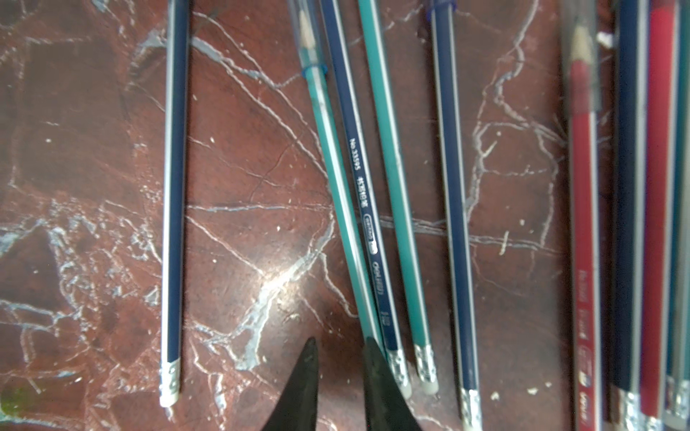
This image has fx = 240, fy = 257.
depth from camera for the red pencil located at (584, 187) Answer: 88 mm
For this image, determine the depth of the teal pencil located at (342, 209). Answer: 98 mm
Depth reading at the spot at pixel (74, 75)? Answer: 107 mm
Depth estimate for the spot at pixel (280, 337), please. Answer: 107 mm
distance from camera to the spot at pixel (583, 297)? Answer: 91 mm
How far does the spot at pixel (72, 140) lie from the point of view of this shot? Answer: 109 mm
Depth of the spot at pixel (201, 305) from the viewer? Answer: 109 mm
